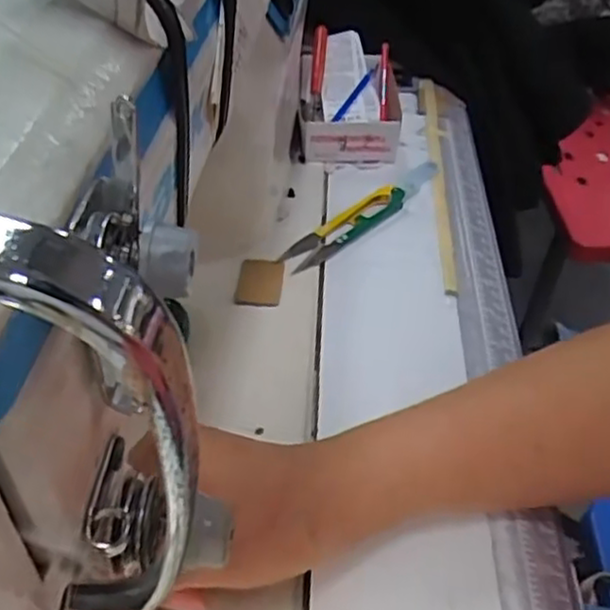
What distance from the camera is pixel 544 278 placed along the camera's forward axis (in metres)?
1.178

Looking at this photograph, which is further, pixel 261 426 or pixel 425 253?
pixel 425 253

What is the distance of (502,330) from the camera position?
16.45 inches

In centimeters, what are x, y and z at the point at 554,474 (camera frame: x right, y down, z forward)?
(10.3, 7.0, 30.5)

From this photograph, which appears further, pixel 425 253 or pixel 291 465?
pixel 425 253

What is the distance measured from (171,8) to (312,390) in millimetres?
228

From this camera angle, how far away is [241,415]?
1.174 feet

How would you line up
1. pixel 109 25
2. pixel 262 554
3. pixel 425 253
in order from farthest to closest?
pixel 425 253, pixel 262 554, pixel 109 25

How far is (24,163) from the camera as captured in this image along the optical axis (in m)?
0.119

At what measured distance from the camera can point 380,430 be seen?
1.007 ft

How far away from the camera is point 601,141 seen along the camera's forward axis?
1088 millimetres

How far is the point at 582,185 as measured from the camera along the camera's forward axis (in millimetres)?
1026

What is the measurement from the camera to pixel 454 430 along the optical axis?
29.9 centimetres

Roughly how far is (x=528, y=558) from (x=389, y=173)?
0.922ft

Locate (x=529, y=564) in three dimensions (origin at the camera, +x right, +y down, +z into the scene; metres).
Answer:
(0.094, 0.109, 0.312)

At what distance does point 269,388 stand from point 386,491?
102 millimetres

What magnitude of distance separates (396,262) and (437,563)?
0.607ft

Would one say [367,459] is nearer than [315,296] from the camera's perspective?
Yes

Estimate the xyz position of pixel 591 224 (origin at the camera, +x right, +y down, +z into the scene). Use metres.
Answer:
(0.400, -0.114, 1.027)

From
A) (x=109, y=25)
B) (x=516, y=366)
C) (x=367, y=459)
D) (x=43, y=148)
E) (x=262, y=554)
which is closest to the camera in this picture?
(x=43, y=148)

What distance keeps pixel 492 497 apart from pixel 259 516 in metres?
0.105

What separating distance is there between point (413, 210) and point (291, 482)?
0.250 meters

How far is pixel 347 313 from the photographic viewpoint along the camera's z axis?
16.39 inches
